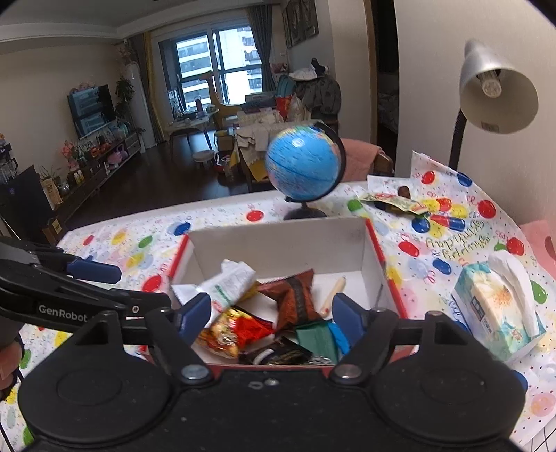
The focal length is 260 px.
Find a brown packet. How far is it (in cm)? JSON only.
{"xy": [290, 292], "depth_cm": 33.3}
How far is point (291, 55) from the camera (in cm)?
324.6
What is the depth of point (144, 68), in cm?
352.8
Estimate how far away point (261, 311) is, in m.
0.383
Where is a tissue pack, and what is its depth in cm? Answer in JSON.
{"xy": [487, 301], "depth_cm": 24.5}
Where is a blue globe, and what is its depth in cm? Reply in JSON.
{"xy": [302, 157], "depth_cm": 40.6}
